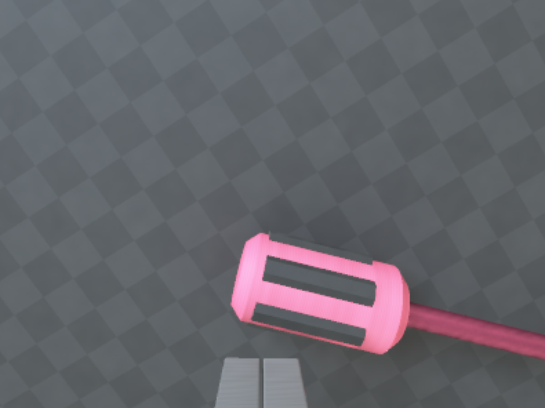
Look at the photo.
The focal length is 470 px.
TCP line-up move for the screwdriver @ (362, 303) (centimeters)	right by 2 and up by 1
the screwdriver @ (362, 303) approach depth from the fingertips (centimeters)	1
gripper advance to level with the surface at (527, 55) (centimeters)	3
